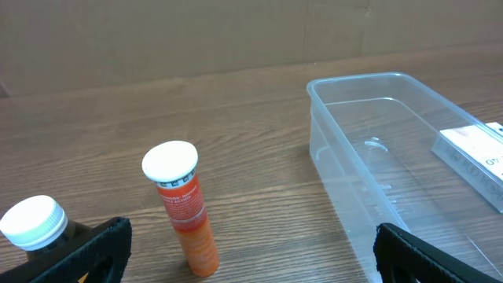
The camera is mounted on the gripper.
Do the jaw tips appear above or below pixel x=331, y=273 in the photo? Above
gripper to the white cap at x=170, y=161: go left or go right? Left
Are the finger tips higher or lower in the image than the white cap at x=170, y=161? Lower
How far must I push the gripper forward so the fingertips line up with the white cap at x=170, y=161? 6.3 cm
